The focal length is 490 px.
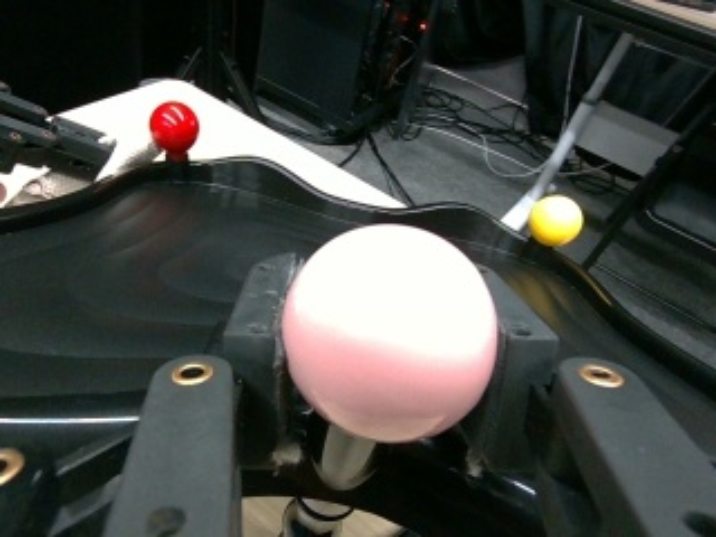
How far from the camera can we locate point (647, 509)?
0.050 m

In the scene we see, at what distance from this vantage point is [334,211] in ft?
1.049

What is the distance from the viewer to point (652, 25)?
92.4 cm

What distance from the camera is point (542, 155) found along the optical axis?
1.981 metres

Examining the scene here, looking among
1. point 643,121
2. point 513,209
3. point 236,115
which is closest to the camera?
point 236,115

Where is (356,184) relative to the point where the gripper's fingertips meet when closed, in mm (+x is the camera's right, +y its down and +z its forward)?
(-3, -98, 418)

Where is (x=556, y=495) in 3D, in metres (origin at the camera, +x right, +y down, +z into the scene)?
(0.028, 0.032, 0.070)

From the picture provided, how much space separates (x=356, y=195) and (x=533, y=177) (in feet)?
4.937

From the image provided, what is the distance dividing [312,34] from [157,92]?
1106 mm

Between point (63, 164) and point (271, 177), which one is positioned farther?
point (271, 177)

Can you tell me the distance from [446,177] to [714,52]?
2.982 feet

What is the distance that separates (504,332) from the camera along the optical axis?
78mm

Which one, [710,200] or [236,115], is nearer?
[236,115]

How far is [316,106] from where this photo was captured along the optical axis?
1.702 metres

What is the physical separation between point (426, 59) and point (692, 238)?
85.4 centimetres

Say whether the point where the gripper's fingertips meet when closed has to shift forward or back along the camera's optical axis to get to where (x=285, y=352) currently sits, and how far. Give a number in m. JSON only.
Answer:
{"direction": "back", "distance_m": 0.034}

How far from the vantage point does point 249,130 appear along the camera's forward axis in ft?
1.849

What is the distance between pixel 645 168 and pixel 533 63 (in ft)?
2.137

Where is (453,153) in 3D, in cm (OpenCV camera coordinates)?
(35.8, -43.9, 187.7)

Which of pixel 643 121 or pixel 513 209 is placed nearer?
pixel 643 121

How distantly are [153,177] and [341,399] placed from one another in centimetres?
26.8

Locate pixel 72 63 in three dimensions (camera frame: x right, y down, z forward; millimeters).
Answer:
(-744, -535, 1211)

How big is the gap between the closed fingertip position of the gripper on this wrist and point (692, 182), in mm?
1191

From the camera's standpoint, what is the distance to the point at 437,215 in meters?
0.330

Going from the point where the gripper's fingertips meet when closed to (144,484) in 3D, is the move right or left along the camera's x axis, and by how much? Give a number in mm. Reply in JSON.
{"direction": "left", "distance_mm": 24}

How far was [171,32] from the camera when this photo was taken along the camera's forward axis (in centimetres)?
147.4

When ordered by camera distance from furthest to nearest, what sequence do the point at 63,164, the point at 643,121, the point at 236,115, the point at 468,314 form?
the point at 643,121, the point at 236,115, the point at 63,164, the point at 468,314
